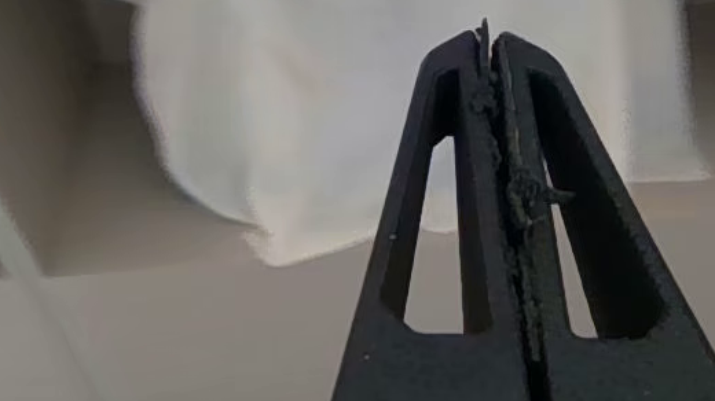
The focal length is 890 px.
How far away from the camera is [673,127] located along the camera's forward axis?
0.915 meters

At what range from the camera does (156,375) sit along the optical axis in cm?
106.9

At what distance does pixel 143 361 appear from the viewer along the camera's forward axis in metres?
1.048

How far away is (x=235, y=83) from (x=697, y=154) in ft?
1.605

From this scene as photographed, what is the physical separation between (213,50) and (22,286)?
0.322 meters

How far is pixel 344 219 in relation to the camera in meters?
0.905

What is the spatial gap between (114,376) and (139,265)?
20.3 cm

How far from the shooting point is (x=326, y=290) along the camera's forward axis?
96.0cm

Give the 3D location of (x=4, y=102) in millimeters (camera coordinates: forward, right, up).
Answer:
(865, -334, 96)

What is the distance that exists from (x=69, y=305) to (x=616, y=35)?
617 millimetres

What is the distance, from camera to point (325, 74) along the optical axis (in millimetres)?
843

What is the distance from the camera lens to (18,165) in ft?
2.902

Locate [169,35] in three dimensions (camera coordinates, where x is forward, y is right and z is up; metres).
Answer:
(0.816, -0.170, 0.153)

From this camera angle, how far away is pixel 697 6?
3.537ft

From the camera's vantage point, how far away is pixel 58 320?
38.70 inches

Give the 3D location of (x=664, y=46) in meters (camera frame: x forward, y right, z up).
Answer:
(0.850, 0.302, 0.153)

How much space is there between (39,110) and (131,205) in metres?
0.137
